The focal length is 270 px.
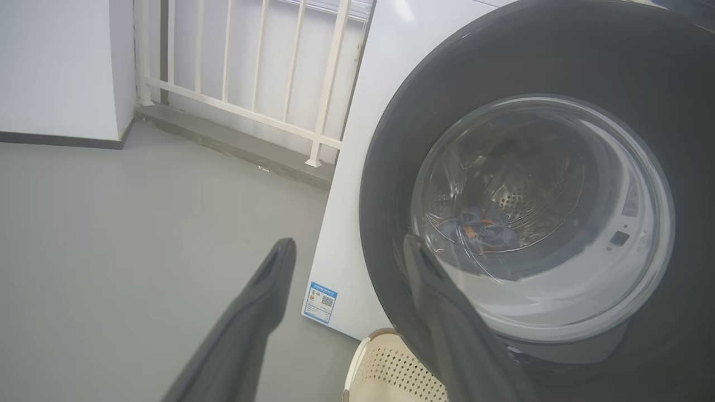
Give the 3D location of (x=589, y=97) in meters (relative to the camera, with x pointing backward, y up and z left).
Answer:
(-0.355, 0.133, -0.313)

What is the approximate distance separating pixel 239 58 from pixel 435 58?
3.701 feet

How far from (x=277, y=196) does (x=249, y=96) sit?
50.0 centimetres

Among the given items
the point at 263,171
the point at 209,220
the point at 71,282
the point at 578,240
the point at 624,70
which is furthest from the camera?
the point at 263,171

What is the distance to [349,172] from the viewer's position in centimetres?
49.6

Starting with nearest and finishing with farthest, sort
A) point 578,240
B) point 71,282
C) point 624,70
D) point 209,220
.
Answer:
point 624,70 → point 578,240 → point 71,282 → point 209,220

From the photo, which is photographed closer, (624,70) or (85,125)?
(624,70)

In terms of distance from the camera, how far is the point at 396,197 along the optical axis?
1.529 feet

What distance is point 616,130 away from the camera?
36.2 centimetres

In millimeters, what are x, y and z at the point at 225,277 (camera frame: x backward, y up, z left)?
(-727, -224, 356)

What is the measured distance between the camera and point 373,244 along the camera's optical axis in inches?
19.50

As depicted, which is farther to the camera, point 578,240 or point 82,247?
point 82,247

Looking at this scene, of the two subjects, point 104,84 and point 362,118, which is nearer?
point 362,118

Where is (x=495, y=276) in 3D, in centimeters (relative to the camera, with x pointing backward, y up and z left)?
(-50.6, -15.4, -25.9)

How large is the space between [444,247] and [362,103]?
1.000 ft

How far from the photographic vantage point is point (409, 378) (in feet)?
1.82

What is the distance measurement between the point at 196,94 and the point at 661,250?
5.492 feet

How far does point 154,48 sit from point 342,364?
160.1 centimetres

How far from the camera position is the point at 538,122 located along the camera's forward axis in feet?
1.34

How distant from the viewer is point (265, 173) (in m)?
1.34

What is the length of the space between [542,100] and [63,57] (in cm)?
152.5

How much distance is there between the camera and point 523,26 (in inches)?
12.89

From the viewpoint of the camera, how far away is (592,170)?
0.41 m
